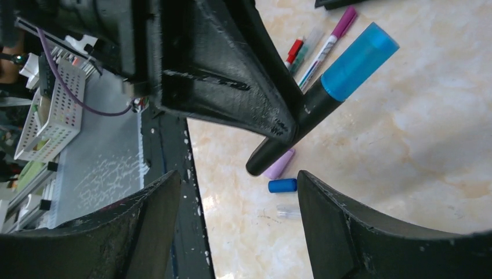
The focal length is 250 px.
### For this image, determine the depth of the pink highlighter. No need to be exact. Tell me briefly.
29 cm, roughly.

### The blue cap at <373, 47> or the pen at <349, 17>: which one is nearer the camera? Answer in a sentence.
Pretty sure it's the blue cap.

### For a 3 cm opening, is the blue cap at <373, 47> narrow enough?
yes

